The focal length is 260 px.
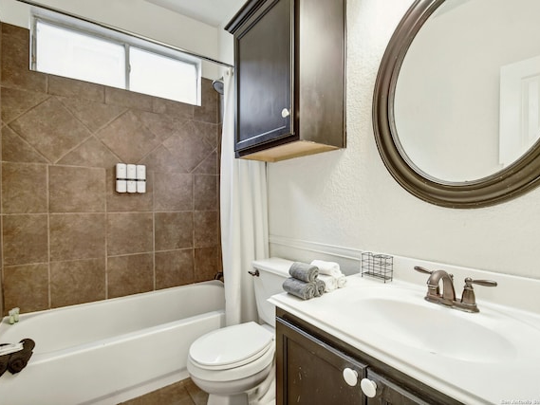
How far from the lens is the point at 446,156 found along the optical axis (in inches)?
38.6

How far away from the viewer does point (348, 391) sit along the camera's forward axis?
0.68 meters

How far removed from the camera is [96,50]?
2132mm

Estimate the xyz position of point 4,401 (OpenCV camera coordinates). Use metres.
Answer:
(-1.25, 0.94, 1.25)

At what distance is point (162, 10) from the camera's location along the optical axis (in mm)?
2263

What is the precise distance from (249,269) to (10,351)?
4.20 feet

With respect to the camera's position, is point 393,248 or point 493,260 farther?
point 393,248

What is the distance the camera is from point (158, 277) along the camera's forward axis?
227 cm

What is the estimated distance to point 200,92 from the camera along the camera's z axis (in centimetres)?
249

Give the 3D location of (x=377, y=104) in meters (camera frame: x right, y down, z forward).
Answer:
(0.50, -0.45, 1.16)

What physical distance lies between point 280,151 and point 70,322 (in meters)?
1.91

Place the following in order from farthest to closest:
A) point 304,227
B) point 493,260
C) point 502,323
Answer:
point 304,227 > point 493,260 > point 502,323

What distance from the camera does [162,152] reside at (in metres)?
2.28

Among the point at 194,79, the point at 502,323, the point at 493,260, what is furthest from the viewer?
the point at 194,79

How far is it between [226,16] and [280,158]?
5.29 feet

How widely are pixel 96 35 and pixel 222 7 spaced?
1.06 m

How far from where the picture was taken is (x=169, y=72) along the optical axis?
245 cm

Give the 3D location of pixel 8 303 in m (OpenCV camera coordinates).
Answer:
(-1.74, 0.67, 1.76)

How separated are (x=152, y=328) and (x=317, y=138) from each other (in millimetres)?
1546

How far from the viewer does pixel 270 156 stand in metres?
1.68

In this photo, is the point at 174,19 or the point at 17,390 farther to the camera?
the point at 174,19

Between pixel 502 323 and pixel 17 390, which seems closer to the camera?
pixel 502 323

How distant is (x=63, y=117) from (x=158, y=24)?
1.12 meters
